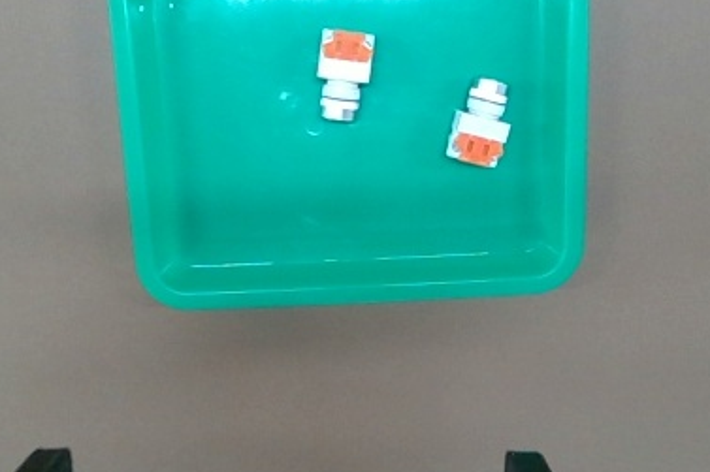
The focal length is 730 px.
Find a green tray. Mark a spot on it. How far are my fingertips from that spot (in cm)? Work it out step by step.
Where the fingertips would meet: at (291, 468), depth ~ 16.4 cm
Green tray: at (266, 204), depth ~ 56.2 cm
Forward = object depth - fingertip depth = 56.2 - 16.4 = 39.8 cm
Right of the fingertips ~ -4.4 cm
Down from the fingertips ~ -5.3 cm
Straight-line distance = sqrt(forward**2 + right**2 + down**2) = sqrt(39.8**2 + (-4.4)**2 + (-5.3)**2) = 40.4 cm
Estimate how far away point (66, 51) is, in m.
0.537
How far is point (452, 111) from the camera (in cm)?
55.0
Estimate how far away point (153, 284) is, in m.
0.543
